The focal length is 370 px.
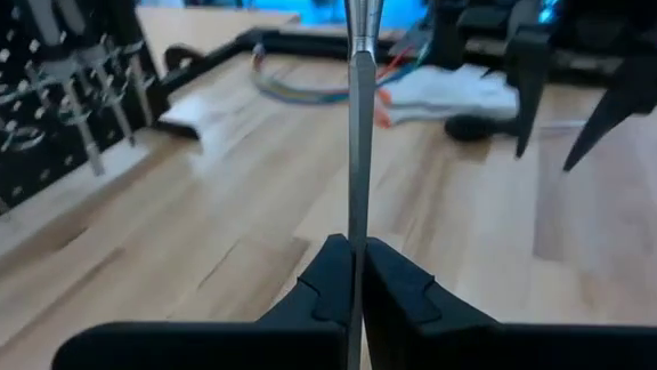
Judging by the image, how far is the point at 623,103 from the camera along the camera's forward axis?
0.25 metres

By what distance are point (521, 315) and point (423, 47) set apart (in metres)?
0.44

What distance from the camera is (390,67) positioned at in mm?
551

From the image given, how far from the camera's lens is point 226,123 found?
0.47 metres

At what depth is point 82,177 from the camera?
1.290 ft

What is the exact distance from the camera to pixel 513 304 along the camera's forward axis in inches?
9.68

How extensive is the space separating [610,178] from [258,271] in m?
0.33

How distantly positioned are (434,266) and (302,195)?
0.446 ft

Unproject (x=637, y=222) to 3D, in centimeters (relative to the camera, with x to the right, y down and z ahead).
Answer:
(24.5, 3.0, 29.7)

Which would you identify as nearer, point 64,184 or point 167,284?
point 167,284

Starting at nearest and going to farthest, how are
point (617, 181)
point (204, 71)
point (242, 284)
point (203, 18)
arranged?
1. point (242, 284)
2. point (617, 181)
3. point (204, 71)
4. point (203, 18)

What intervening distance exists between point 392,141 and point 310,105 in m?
0.14

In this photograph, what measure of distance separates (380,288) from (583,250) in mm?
273

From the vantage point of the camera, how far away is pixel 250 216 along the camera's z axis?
0.33 metres

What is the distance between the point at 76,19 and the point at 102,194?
165mm

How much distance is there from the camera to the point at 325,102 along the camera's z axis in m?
0.50

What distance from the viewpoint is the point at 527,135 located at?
10.34 inches

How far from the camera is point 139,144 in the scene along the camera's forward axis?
0.44 meters

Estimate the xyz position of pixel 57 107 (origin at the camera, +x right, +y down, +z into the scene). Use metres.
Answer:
(-0.250, -0.071, 0.331)

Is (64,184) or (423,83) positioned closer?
(64,184)

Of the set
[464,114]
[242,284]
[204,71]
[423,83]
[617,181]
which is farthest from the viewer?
[204,71]

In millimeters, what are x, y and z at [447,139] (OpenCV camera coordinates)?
(130, -49, 408)
